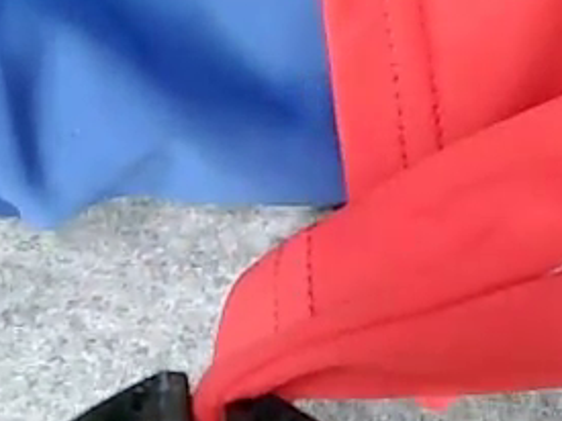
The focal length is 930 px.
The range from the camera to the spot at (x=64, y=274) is 0.178 m.
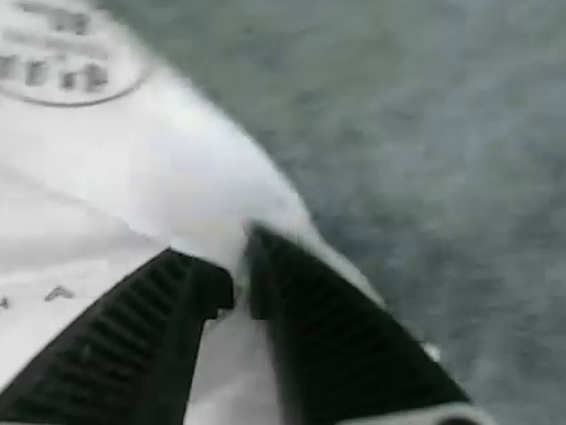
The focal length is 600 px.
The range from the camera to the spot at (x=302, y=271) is 0.115 m.
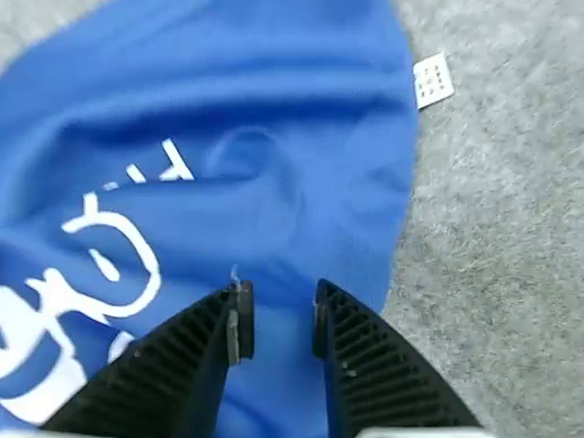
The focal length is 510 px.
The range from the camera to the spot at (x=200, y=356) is 0.101 m.
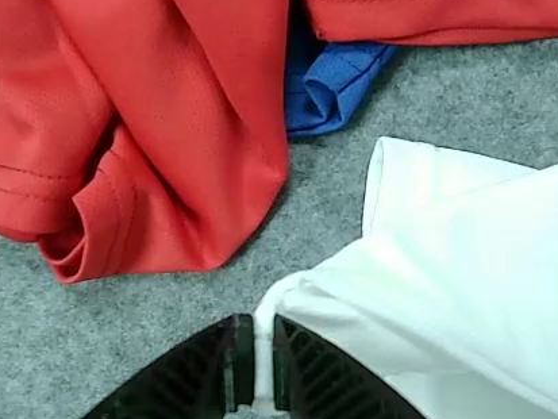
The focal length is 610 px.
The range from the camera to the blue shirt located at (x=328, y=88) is 0.179 m.
